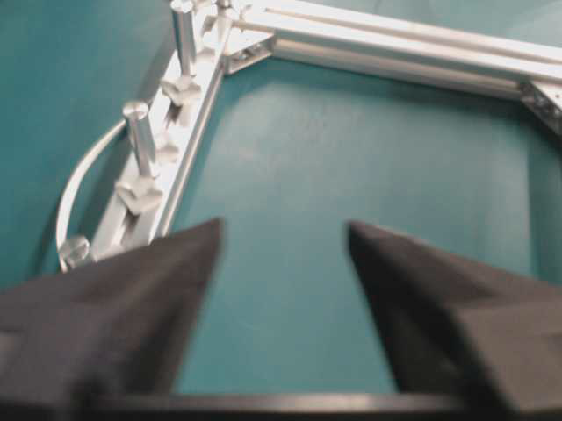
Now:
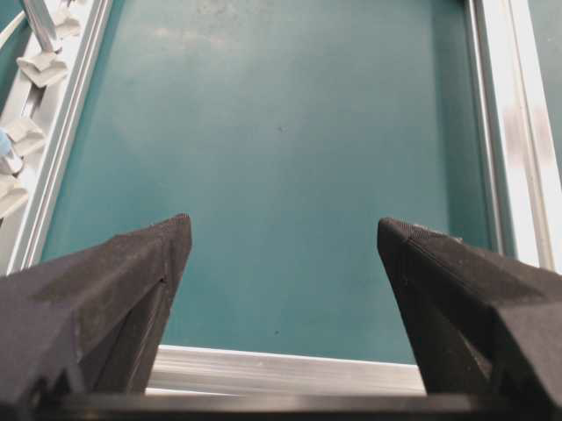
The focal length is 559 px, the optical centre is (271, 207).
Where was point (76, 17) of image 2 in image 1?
[176, 145]
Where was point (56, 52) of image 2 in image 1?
[154, 178]
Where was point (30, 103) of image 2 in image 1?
[123, 228]
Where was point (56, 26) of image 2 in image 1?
[157, 151]
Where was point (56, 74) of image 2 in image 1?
[152, 202]
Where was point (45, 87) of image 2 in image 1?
[139, 214]
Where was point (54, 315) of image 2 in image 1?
on the gripper
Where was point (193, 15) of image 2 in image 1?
[285, 143]
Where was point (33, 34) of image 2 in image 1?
[133, 154]
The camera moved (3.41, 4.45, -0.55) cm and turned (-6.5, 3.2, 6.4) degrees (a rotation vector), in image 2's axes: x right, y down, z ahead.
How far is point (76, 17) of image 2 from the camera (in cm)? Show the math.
In image 1: (176, 145)
Lens distortion: small
With the camera's turn undone = (176, 145) rotated by (6.5, -3.2, -6.4) degrees = (131, 92)
Parallax in y = 92 − 17 = 75 px
Pixels from centre = 92 − 207 = -115 px
Depth = (focal length × move down − pixels from centre × move ahead) / parallax = (559 × 4.45 − (-115) × (-0.55)) / 75 = (2487.55 − 63.25) / 75 = 2424.3 / 75 = 32.3 cm
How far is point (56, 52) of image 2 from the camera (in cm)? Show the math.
In image 1: (154, 178)
Lens distortion: small
With the camera's turn undone = (154, 178) rotated by (6.5, -3.2, -6.4) degrees = (113, 128)
Parallax in y = 128 − 52 = 76 px
Pixels from centre = 128 − 207 = -79 px
Depth = (focal length × move down − pixels from centre × move ahead) / parallax = (559 × 4.45 − (-79) × (-0.55)) / 76 = (2487.55 − 43.45) / 76 = 2444.1 / 76 = 32.2 cm
